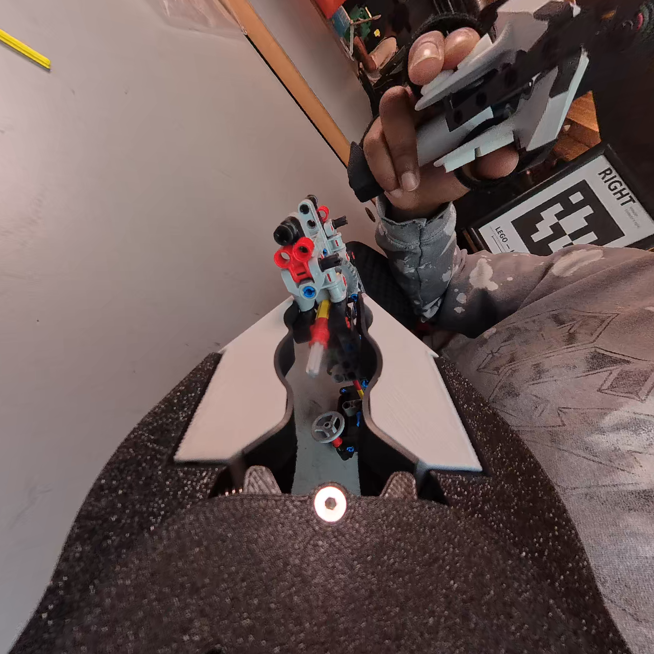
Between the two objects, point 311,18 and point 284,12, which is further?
point 311,18

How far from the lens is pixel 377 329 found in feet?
0.353

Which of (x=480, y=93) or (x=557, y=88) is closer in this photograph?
(x=557, y=88)

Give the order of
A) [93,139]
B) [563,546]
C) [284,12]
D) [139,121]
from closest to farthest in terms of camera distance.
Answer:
1. [563,546]
2. [93,139]
3. [139,121]
4. [284,12]

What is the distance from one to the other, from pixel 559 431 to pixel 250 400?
0.278m

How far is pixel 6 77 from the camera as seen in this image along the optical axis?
0.141 metres

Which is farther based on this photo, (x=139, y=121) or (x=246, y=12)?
(x=246, y=12)

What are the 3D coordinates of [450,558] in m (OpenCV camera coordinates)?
(0.020, 0.038, 0.045)

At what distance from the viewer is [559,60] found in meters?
0.097

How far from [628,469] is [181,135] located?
42.6 cm

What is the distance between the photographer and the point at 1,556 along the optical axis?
83 mm

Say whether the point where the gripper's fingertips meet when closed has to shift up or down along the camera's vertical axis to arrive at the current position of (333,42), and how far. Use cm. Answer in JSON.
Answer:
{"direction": "up", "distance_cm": 116.3}

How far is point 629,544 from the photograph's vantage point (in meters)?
0.178

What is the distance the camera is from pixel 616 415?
21.9 cm

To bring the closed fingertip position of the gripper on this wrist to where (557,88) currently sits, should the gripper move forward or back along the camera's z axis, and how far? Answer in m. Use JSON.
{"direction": "back", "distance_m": 0.048}

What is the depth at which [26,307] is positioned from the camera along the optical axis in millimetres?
110

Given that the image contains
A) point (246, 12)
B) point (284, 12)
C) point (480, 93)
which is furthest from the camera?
point (284, 12)

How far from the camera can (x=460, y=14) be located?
0.143 meters

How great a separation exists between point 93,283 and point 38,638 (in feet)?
0.438

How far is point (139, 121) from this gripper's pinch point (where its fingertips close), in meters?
0.195

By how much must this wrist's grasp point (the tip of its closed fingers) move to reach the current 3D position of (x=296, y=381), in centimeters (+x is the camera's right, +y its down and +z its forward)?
(-2.3, 5.6, 5.5)

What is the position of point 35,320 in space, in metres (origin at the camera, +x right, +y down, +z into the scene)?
(-0.117, -0.003, 0.111)

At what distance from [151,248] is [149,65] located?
19.4 centimetres

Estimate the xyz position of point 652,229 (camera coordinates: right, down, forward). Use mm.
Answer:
(654, -196, 552)

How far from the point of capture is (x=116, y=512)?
0.176 ft

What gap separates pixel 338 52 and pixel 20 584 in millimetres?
1622

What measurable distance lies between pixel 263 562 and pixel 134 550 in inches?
0.85
